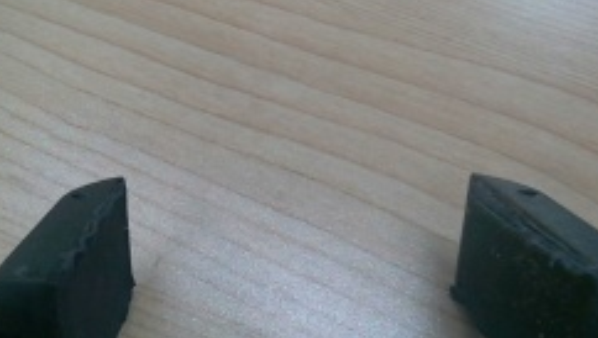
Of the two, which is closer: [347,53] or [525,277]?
[525,277]

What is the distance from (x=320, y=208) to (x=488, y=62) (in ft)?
0.198

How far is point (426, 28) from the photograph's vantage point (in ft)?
0.479

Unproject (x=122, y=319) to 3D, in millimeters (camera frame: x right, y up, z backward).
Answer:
(-33, -28, -97)

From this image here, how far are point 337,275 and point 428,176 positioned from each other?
1.24 inches

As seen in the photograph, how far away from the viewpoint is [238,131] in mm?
126

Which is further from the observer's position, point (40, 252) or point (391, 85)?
point (391, 85)

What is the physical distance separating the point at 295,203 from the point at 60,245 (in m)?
0.058

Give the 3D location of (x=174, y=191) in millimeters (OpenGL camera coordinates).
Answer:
(-28, -5, -117)

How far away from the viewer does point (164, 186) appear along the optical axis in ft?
0.386

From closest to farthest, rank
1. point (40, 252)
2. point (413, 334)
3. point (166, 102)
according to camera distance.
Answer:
point (40, 252)
point (413, 334)
point (166, 102)

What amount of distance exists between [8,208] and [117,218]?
0.046m

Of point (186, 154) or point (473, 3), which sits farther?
point (473, 3)

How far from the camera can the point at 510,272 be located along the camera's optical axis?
7.9 centimetres

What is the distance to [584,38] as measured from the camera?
14.6cm

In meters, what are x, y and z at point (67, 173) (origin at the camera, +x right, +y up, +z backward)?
(-0.053, -0.001, -0.118)

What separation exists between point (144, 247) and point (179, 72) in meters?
0.048

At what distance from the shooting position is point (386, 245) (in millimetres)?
113

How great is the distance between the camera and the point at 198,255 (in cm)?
10.9

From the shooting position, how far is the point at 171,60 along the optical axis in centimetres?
13.7

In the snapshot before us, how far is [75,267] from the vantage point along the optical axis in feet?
0.214

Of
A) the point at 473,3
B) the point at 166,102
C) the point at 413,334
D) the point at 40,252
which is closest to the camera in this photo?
the point at 40,252

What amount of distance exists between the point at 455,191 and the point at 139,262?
6.9cm
